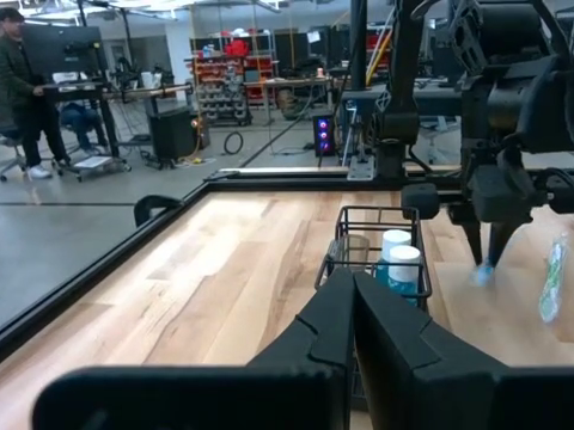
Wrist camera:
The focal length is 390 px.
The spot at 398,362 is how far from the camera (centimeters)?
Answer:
About 6.4 centimeters from the camera.
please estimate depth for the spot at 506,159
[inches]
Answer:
14.0 inches from the camera.
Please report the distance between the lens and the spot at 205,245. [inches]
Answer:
The spot at 205,245 sits about 25.0 inches away.
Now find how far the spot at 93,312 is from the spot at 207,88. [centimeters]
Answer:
Just about 460.6 centimeters.
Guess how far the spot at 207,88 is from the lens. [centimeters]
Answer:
Looks like 473.9 centimeters.
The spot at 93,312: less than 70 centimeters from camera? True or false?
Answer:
true
